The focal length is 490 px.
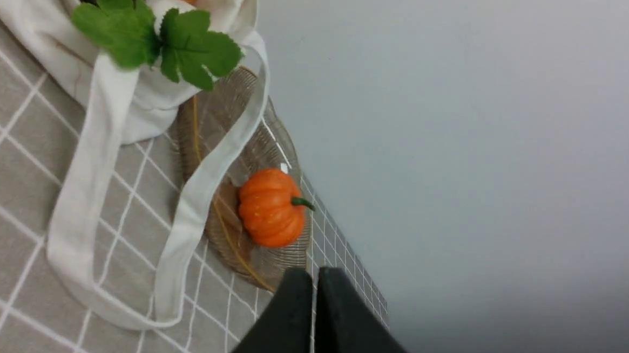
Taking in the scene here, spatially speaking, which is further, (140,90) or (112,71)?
(140,90)

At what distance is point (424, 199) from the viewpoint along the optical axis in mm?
746

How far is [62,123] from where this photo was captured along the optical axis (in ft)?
0.98

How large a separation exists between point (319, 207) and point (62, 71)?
0.52 m

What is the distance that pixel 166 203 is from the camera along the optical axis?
0.38 metres

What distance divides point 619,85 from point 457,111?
0.19 m

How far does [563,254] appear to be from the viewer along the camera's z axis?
0.81 m

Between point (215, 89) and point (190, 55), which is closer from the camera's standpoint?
point (190, 55)

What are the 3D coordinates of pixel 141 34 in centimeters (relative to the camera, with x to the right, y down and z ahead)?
(-9.7, -8.0, 27.5)

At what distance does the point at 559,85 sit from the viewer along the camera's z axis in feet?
2.00

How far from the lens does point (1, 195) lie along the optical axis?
244 mm

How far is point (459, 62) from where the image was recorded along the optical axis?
1.958 ft

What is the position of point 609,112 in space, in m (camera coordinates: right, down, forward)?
(0.377, -0.081, 0.634)

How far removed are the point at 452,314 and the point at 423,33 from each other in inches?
22.31

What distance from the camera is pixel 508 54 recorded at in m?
0.59

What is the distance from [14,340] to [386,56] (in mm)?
488

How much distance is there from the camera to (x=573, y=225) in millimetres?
767

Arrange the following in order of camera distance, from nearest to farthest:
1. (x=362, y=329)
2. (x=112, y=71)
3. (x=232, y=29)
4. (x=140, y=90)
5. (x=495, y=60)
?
(x=362, y=329) → (x=112, y=71) → (x=140, y=90) → (x=232, y=29) → (x=495, y=60)

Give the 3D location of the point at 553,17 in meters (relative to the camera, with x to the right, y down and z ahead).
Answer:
(0.266, -0.178, 0.555)

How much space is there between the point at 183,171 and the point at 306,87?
0.918 ft

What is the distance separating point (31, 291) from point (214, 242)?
18.0 cm

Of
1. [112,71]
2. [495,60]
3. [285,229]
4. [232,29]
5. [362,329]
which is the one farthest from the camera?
[495,60]

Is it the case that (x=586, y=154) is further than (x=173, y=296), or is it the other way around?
(x=586, y=154)
